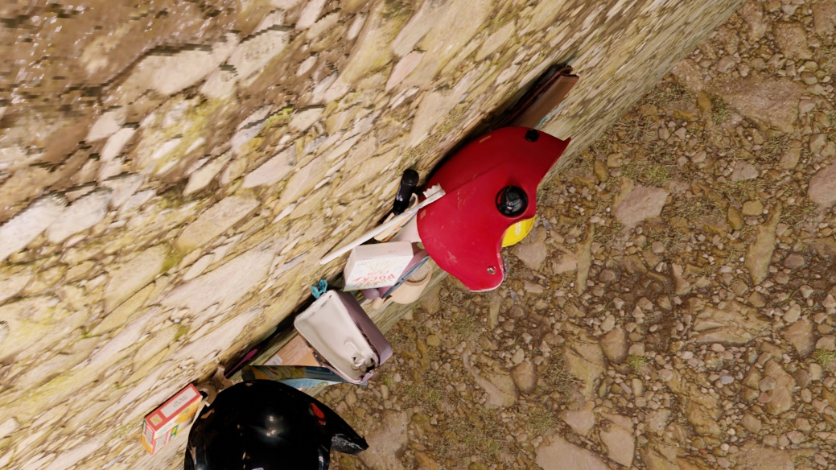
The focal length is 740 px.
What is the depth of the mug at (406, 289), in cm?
148.0
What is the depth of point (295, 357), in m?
1.341
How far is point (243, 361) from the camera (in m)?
1.112
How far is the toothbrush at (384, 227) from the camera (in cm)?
92.3
